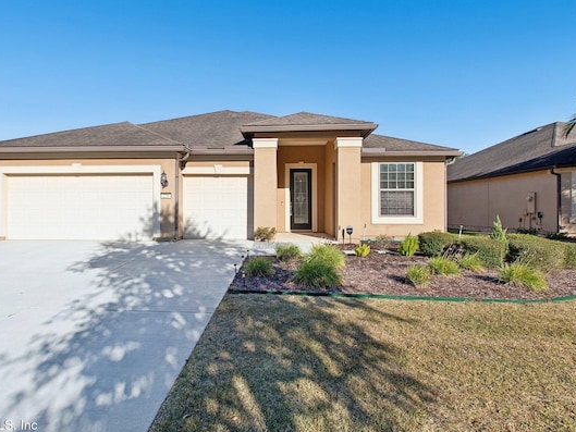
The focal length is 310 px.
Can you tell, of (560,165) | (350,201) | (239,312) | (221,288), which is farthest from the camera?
(560,165)

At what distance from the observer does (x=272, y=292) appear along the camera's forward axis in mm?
5051

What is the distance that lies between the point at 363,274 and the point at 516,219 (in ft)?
41.9

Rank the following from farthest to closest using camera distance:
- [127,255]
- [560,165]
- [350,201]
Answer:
[560,165], [350,201], [127,255]

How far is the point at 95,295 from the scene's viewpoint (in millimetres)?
4741

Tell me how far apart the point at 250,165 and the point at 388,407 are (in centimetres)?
970

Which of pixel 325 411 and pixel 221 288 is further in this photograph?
pixel 221 288

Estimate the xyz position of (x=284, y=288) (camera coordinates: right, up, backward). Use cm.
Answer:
(-7, -124, -530)

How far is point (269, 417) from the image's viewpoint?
2218 millimetres

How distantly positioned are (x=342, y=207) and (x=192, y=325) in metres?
7.60

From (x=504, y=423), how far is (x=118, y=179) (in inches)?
454

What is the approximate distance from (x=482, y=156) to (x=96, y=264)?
2313cm

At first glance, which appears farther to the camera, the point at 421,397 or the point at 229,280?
the point at 229,280

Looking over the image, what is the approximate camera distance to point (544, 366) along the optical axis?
10.1ft

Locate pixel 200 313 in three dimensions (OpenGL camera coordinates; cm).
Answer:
(-118, -132, -409)

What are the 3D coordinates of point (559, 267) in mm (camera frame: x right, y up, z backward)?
(5609, -1061, -6873)

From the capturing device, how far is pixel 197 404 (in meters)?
2.33

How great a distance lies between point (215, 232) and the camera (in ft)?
37.1

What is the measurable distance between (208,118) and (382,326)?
1378 centimetres

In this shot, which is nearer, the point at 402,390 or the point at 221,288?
the point at 402,390

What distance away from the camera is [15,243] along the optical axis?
9688mm

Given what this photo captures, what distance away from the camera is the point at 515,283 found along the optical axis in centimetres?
568

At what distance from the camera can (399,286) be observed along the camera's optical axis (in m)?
5.54
